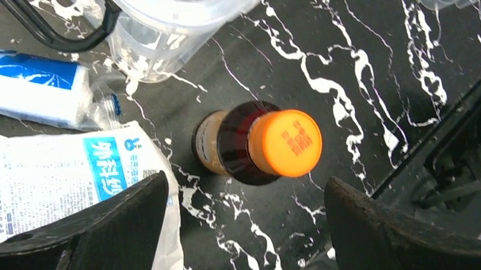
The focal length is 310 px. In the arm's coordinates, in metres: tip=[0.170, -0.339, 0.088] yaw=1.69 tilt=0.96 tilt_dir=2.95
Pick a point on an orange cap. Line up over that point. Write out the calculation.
Orange cap: at (284, 138)
Spot straight below the gripper: (239, 183)
Gap right in the image ≈ 0.007 m
Gap up in the image ≈ 0.021 m
Image right, in the arm's axes = (cos(yaw), sin(yaw)) = (cos(1.69), sin(1.69)) = (-0.119, 0.993)
Image up, in the arm's axes = (-sin(yaw), cos(yaw)) = (-0.993, -0.119)
Move = gap right × image right + gap up × image up = 0.007 × (-0.119, 0.993) + 0.021 × (-0.993, -0.119) = (-0.022, 0.004) m
Goal = tip + move = (0.170, -0.339) + (-0.022, 0.004) = (0.148, -0.335) m
Length of the move = √((-0.022)² + 0.004²) = 0.022 m
Already lined up (within 0.02 m)? 0.022 ≥ 0.02, so no
